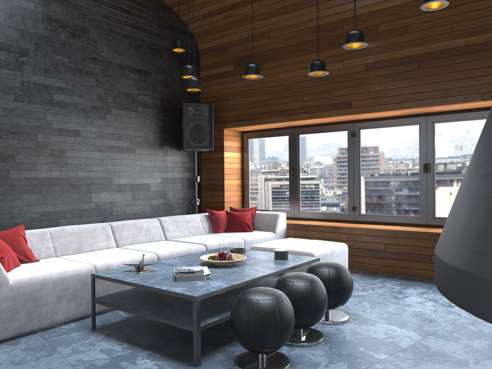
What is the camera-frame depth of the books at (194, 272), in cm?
316.1
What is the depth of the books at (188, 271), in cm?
312.5
